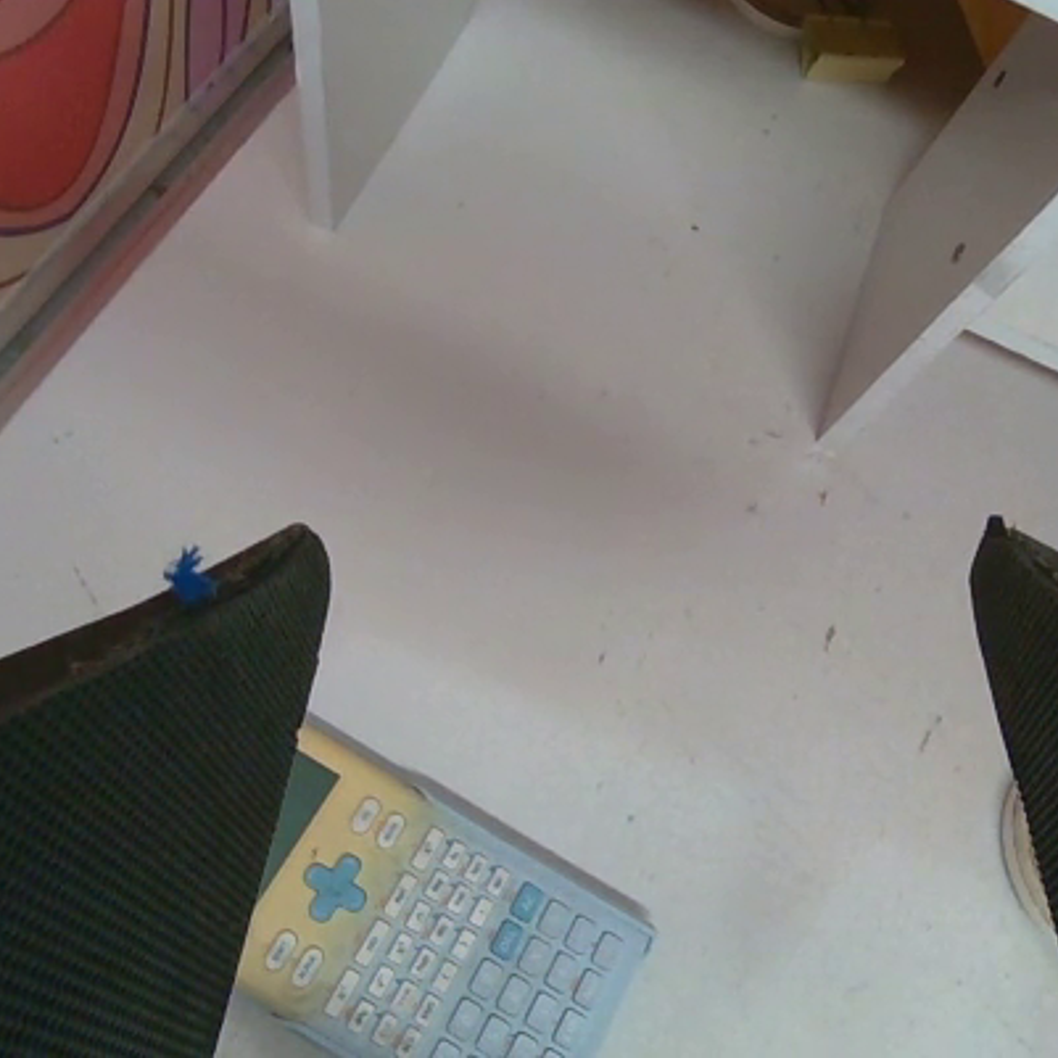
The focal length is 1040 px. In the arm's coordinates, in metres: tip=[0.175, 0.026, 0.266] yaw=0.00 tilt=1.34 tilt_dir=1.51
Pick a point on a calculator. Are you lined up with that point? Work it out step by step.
Calculator: pixel (415, 932)
Where the gripper would land if it went straight down: (474, 779)
Gap right in the image ~ -0.017 m
Gap up in the image ~ -0.051 m
Image right, in the arm's axes = (cos(yaw), sin(yaw)) = (cos(0.00), sin(0.00)) = (1.000, 0.000)
Image up, in the arm's axes = (-sin(yaw), cos(yaw)) = (0.000, 1.000)
Move = gap right * image right + gap up * image up = -0.017 * (1.000, 0.000) + (-0.051) * (0.000, 1.000) = (-0.017, -0.051) m
Target = tip + move = (0.175, 0.026) + (-0.017, -0.051) = (0.158, -0.025) m
Length of the move = sqrt((-0.017)**2 + (-0.051)**2) = 0.054 m
Lined up (within 0.02 m)? 0.054 >= 0.02, so no
